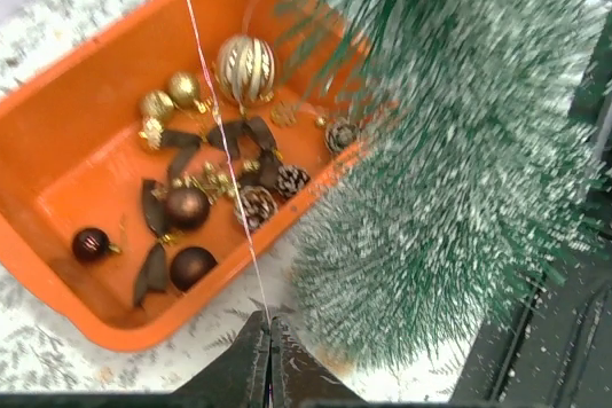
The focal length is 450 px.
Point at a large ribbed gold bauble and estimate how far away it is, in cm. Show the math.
Pixel: (246, 61)
Opposite edges: (216, 71), (275, 71)
Span in pixels = 275 − 216 = 59 px
Physical span ≈ 6.6 cm
Distance = focal length × physical span ÷ span in pixels = 450 × 6.6 ÷ 59 = 50.3 cm
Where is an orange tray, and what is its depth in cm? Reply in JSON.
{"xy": [53, 163], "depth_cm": 47.8}
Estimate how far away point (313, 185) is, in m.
0.38
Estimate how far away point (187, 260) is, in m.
0.42
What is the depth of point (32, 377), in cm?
42.9
